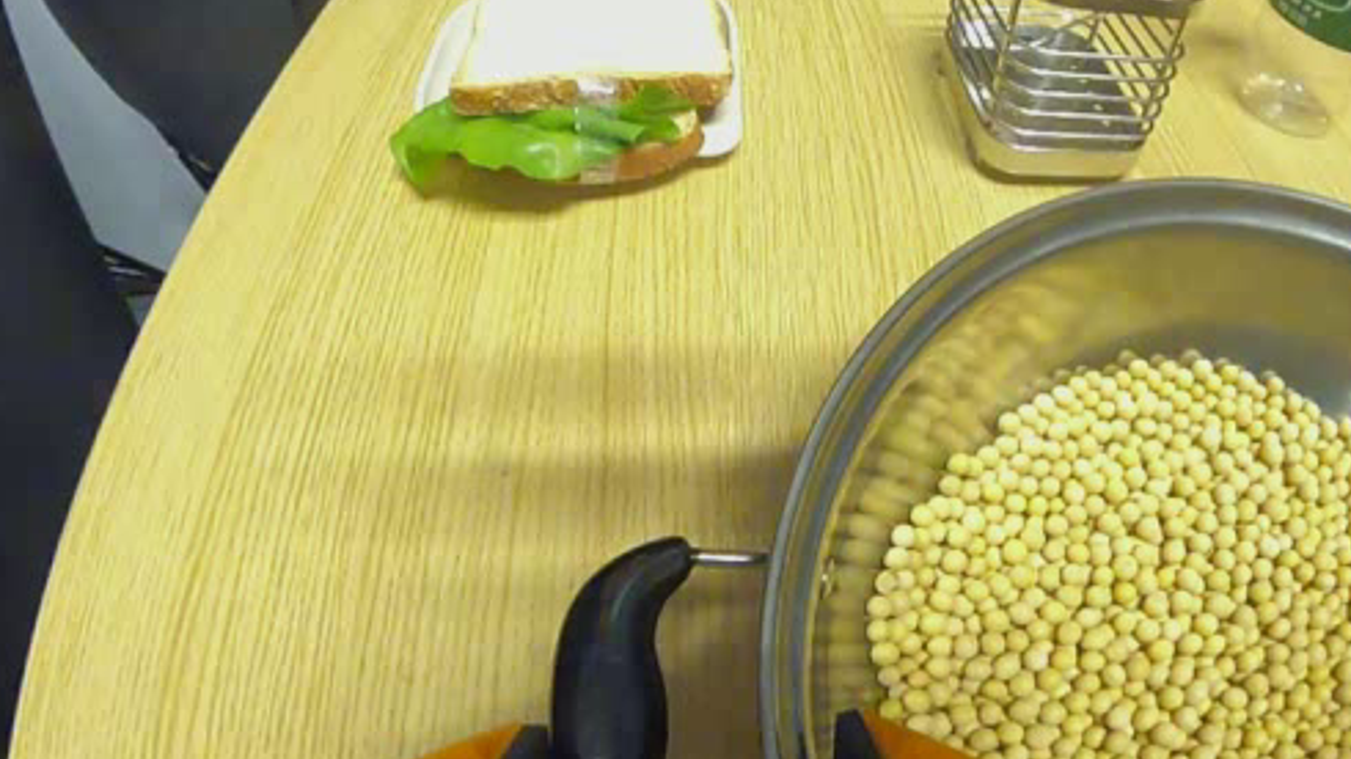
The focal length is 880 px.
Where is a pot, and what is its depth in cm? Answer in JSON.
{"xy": [1231, 268], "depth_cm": 22.0}
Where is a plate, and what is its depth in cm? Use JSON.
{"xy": [719, 130], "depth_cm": 32.9}
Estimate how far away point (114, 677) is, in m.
0.20
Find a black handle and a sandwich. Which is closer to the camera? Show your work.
Black handle: at (609, 666), depth ≈ 14.8 cm
Sandwich: at (595, 70), depth ≈ 29.9 cm
Comparison: 14.8 < 29.9
Answer: black handle
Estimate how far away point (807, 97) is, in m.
0.36
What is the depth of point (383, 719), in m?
0.20
